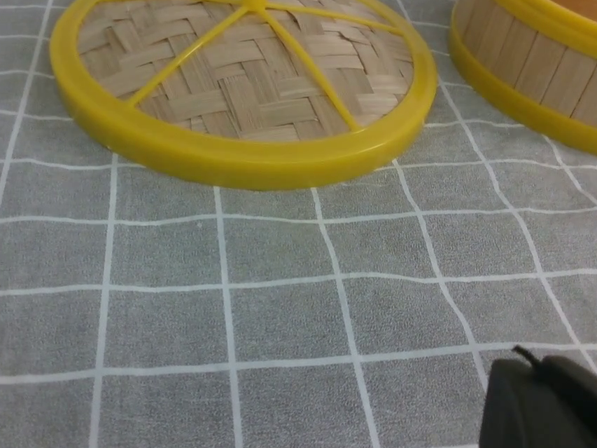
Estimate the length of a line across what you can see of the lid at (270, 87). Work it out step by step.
Actual size ≈ 20.6 cm
Opposite edges: (59, 87), (436, 87)
Apparent size = 436 − 59 = 377 px
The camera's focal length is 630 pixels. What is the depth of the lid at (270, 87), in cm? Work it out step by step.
Distance = focal length × actual size / apparent size = 630 × 20.6 / 377 = 34.4 cm
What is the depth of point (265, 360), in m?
0.236
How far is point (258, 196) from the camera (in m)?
0.301
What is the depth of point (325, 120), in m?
0.317
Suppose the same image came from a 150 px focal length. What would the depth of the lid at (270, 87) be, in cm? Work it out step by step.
Distance = focal length × actual size / apparent size = 150 × 20.6 / 377 = 8.2 cm
